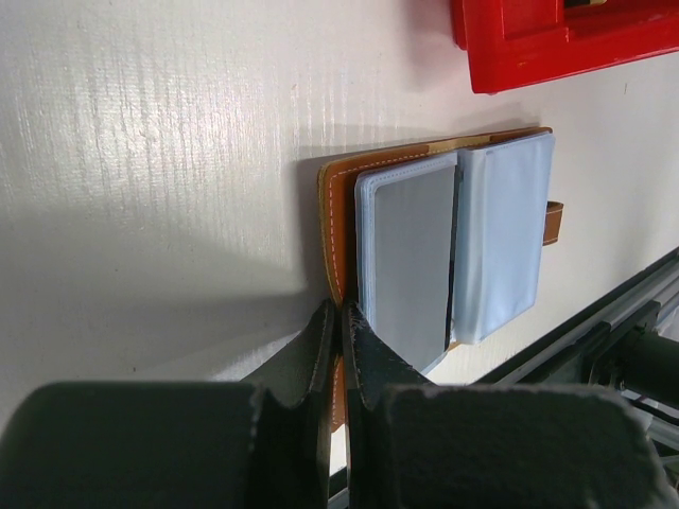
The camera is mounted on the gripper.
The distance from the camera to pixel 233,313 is 0.119 m.
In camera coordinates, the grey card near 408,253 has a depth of 0.148 m.
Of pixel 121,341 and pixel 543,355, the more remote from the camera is pixel 543,355.
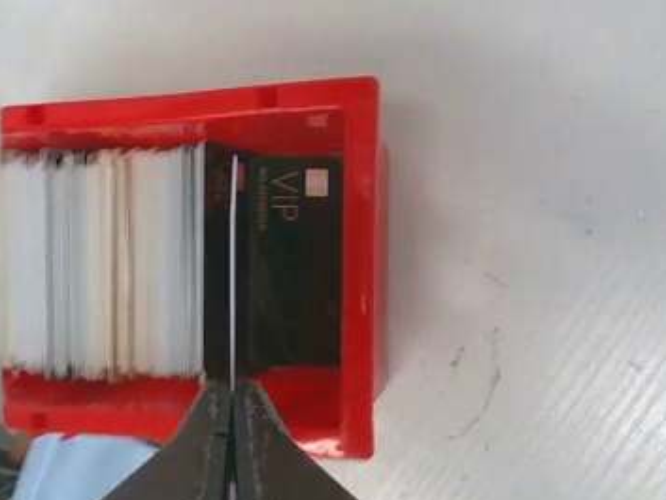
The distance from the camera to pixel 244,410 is 0.122 m.
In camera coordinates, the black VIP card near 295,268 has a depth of 0.276 m.
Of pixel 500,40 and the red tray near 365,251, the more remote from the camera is pixel 500,40.
